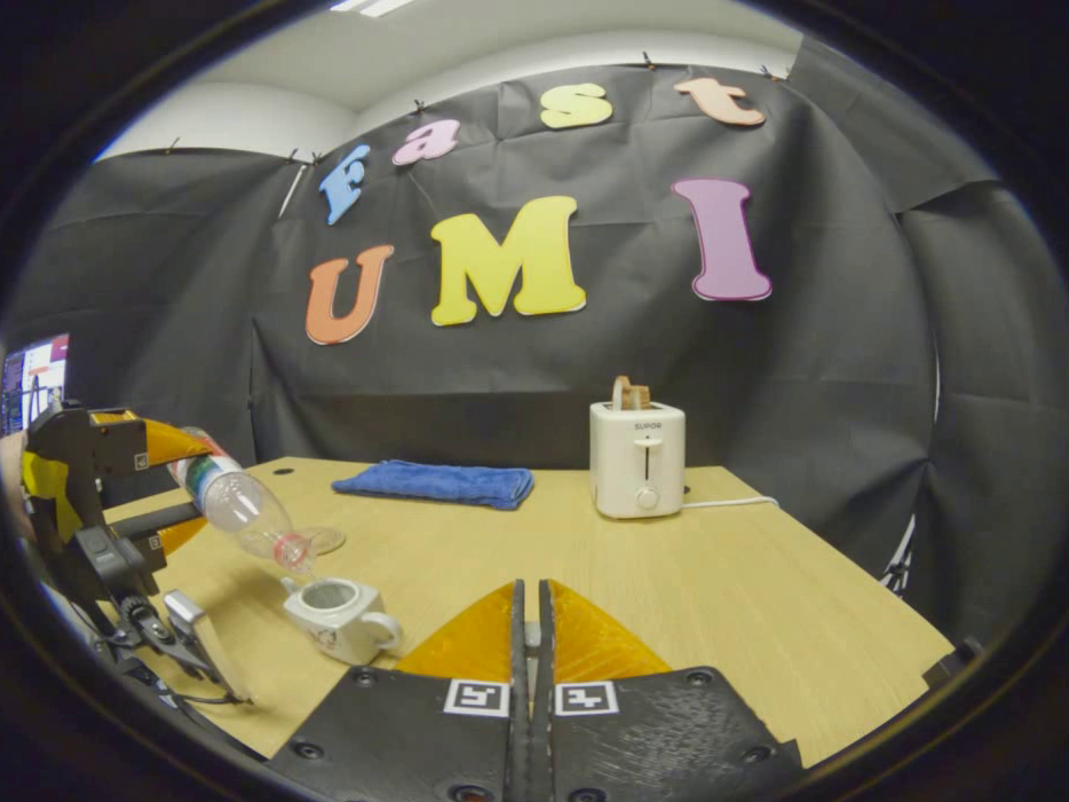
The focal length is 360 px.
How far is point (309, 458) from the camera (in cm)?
90.7
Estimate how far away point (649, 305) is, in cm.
60.8
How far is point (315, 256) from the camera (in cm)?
89.0
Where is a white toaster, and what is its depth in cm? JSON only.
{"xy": [639, 437], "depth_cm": 44.3}
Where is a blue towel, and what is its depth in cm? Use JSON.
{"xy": [470, 485], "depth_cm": 58.6}
